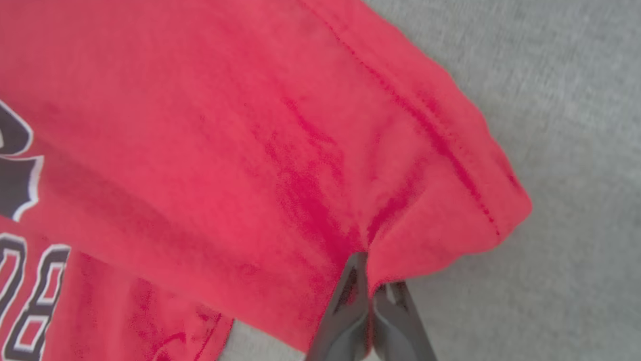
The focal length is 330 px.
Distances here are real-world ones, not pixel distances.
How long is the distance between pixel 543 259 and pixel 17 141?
23.3 centimetres

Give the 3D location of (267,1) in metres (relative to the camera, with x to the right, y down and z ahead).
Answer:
(-0.019, -0.066, 0.138)

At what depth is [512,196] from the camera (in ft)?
0.34

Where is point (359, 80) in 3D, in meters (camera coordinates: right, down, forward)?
(0.014, -0.035, 0.124)

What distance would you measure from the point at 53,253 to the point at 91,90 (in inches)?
3.00

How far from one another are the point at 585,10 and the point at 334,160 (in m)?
0.10

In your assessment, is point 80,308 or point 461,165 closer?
point 461,165

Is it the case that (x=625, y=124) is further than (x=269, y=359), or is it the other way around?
(x=269, y=359)

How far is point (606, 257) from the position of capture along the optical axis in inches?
3.89

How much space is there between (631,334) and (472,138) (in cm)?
8.7

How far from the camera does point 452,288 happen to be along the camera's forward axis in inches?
4.49

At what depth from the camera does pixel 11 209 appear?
0.16 metres

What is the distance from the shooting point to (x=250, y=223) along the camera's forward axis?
13.4 centimetres

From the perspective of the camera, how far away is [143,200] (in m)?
0.15

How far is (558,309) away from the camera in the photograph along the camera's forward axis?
4.00 inches

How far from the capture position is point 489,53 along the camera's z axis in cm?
11.9

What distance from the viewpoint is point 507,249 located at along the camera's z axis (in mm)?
109

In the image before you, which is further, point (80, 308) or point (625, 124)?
point (80, 308)

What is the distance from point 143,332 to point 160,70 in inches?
4.35

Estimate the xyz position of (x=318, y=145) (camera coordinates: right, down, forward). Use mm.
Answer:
(0, -13, 129)

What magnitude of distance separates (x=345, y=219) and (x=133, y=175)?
0.10 meters
